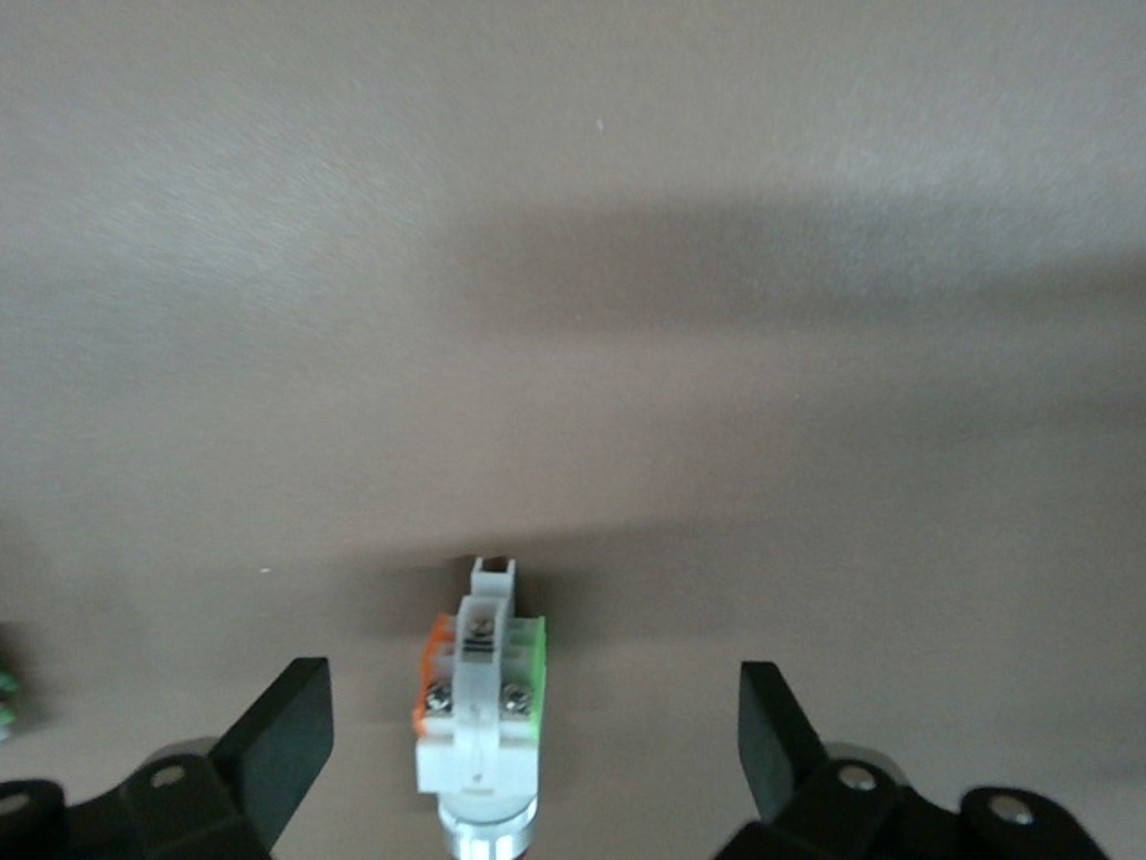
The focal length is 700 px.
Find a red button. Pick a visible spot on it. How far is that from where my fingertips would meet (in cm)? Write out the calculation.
Where the fingertips would meet: at (535, 700), depth ≈ 16.4 cm
Red button: at (475, 690), depth ≈ 16.8 cm
Ahead = object depth - fingertip depth = 16.8 - 16.4 = 0.4 cm
Right of the fingertips ≈ -1.5 cm
Down from the fingertips ≈ -0.1 cm
Total distance = sqrt(ahead^2 + right^2 + down^2) = sqrt(0.4^2 + (-1.5)^2 + (-0.1)^2) = 1.6 cm
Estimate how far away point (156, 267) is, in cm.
17.1
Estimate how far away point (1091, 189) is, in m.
0.179
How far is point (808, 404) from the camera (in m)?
0.190
